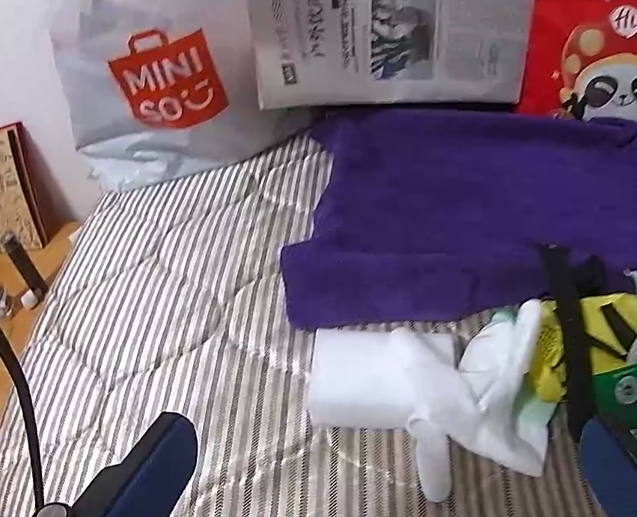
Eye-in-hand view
From where the camera is, is pixel (117, 405) the more distant one compared to pixel (570, 35)?
No.
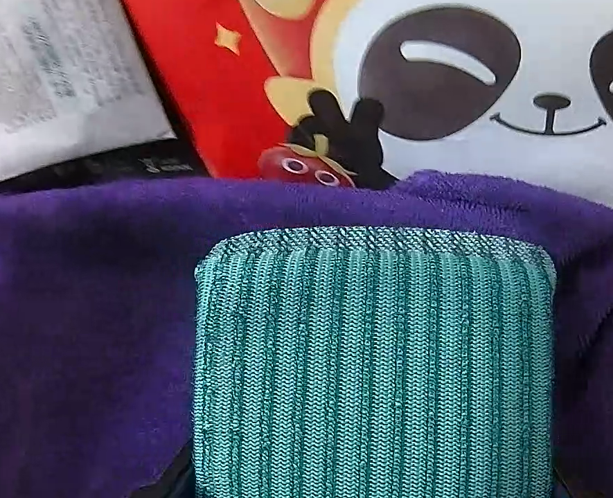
From where the camera is, is pixel (51, 270) the more distant one compared to pixel (276, 174)?
Yes.
